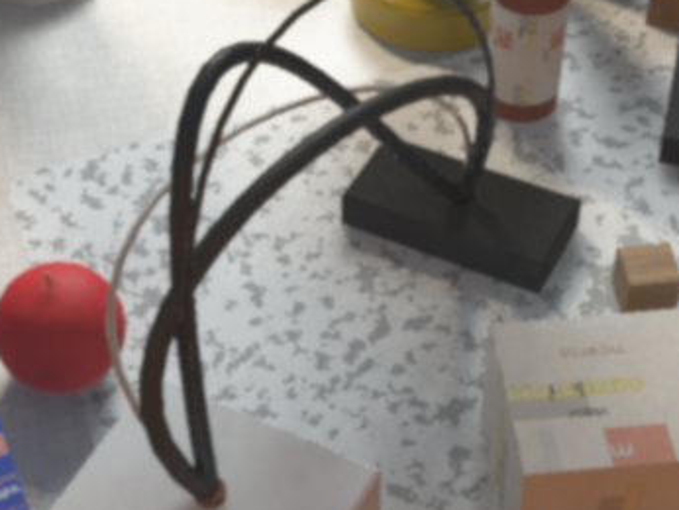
Prompt: Estimate the camera's range to the bottle located at (530, 12). (in centimetres) Digits only.
Response: 89.1

Prompt: Estimate the camera's range to the surface at (313, 483). (in centimetres) Digits only.
Response: 66.8

Prompt: Estimate the camera's range to the surface at (313, 375). (in centimetres) Digits only.
Response: 81.7

